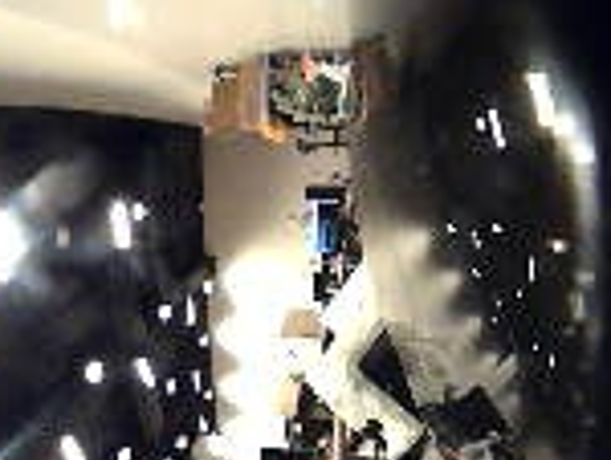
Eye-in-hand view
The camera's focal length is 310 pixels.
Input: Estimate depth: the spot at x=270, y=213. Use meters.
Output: The spot at x=270, y=213 sits about 5.83m away.
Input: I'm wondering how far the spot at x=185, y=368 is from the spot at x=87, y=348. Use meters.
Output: Roughly 2.49m in a straight line.
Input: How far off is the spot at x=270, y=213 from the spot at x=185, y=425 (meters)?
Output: Best guess: 4.72m.
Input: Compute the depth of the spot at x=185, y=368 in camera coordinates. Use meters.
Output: Depth: 5.30m.
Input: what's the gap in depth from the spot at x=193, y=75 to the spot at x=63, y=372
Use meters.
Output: That's about 0.41m.
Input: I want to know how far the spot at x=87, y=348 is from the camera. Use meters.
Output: Around 3.18m.
